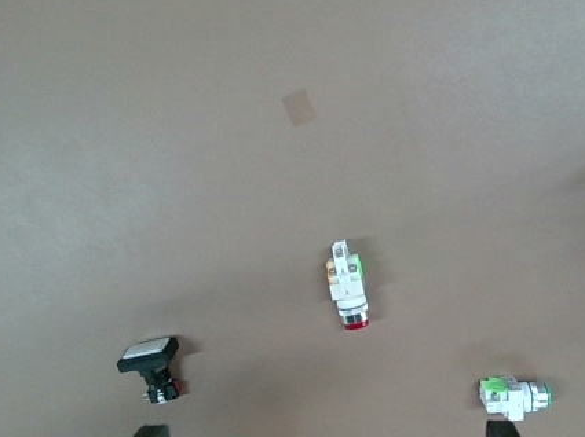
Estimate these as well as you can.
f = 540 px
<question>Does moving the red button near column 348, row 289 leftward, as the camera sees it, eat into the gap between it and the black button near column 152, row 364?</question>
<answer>Yes.</answer>
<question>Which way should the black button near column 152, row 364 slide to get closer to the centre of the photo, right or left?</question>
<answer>Right.</answer>
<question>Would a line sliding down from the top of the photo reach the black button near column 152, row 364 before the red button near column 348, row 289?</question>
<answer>No.</answer>
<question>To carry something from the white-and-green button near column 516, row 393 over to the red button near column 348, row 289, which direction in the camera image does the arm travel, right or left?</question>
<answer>Left.</answer>
